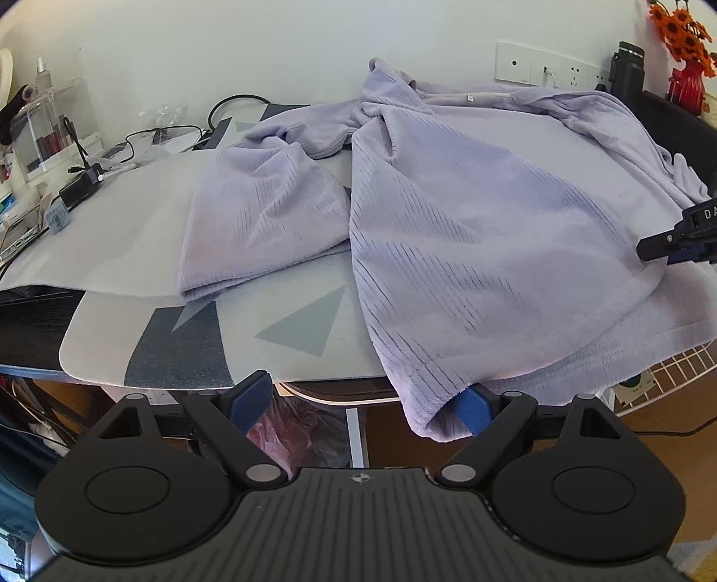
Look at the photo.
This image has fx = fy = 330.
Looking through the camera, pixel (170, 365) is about 17.7 centimetres away.
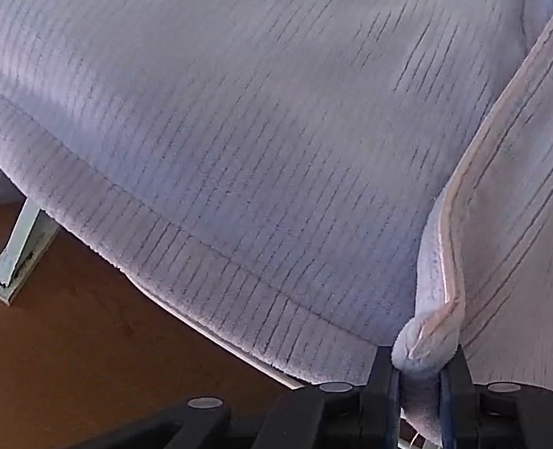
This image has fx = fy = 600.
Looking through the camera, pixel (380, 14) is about 19.2 centimetres away.
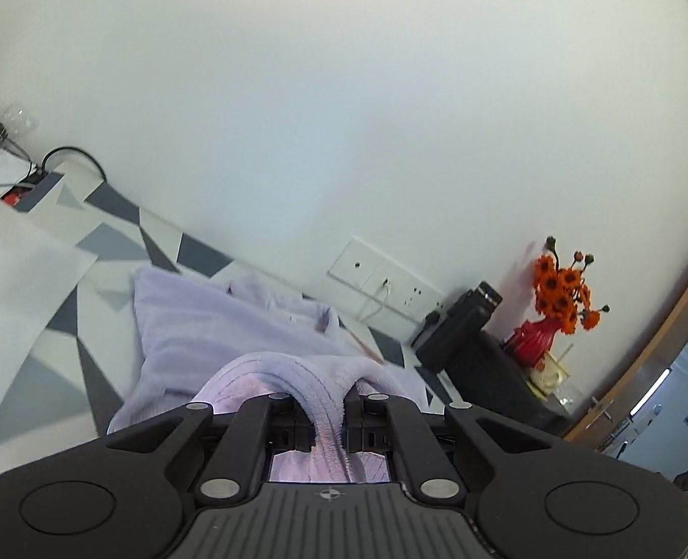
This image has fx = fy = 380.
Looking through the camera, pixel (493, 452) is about 6.9 centimetres away.
